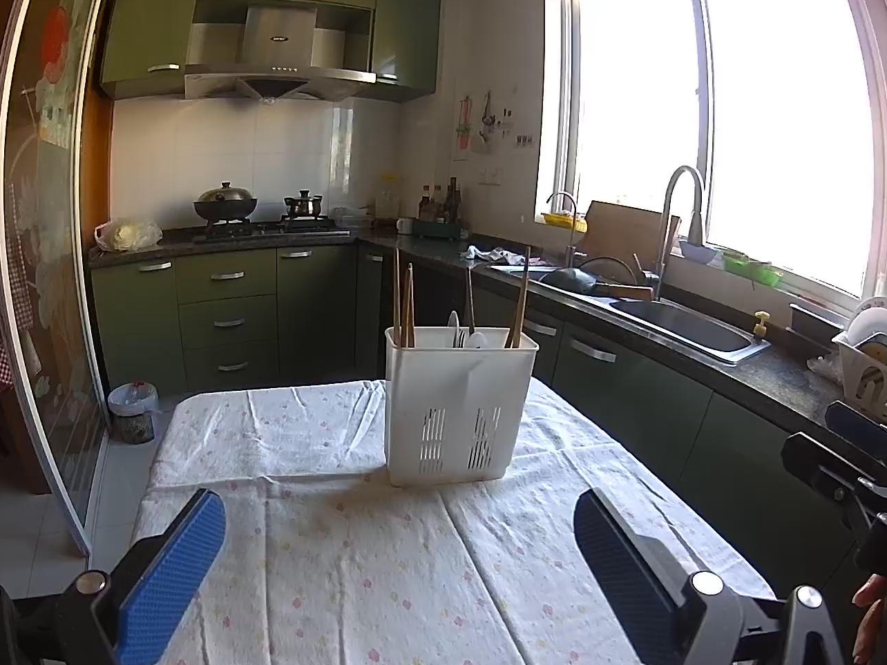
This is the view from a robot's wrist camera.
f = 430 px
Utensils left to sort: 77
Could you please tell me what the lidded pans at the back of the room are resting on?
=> They are on the stove.
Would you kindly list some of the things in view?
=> Utensil holder, chopsticks, table, sink, faucet, pots, range hood, window
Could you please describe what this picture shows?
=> A kitchen with green cabinets, seen past two blue-padded gripper fingers and a cloth-covered table.
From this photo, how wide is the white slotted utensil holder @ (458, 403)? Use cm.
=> 14
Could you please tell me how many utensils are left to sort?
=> 77 utensils
